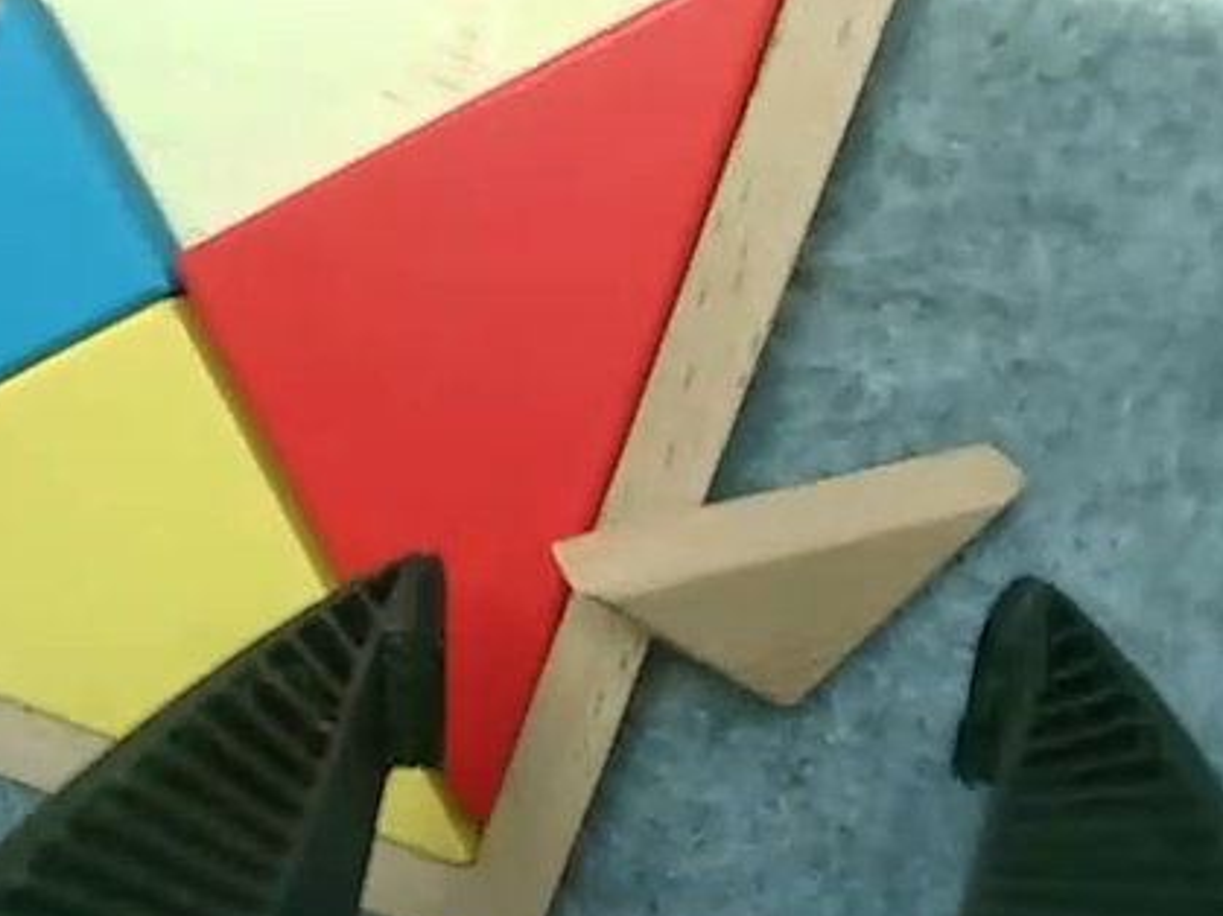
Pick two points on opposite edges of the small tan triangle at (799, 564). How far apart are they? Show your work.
True span: about 2.0 cm
Edges: (783, 491), (824, 676)
Apparent span = sqrt((824 - 783)^2 + (676 - 491)^2) = 189 px
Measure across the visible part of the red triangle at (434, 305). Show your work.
True span: about 4.5 cm
Edges: (228, 231), (642, 380)
Apparent span = sqrt((642 - 228)^2 + (380 - 231)^2) = 440 px
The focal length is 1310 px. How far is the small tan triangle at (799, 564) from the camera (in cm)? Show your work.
Distance = focal length * true span / apparent span = 1310 * 2.0 / 189 = 13.9 cm
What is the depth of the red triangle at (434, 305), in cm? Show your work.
Distance = focal length * true span / apparent span = 1310 * 4.5 / 440 = 13.4 cm
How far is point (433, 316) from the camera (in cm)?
13.4
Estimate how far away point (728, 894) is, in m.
0.149
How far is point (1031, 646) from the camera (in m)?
0.108
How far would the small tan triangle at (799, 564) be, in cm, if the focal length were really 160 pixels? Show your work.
Distance = focal length * true span / apparent span = 160 * 2.0 / 189 = 1.7 cm
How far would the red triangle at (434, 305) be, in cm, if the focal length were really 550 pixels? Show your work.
Distance = focal length * true span / apparent span = 550 * 4.5 / 440 = 5.6 cm
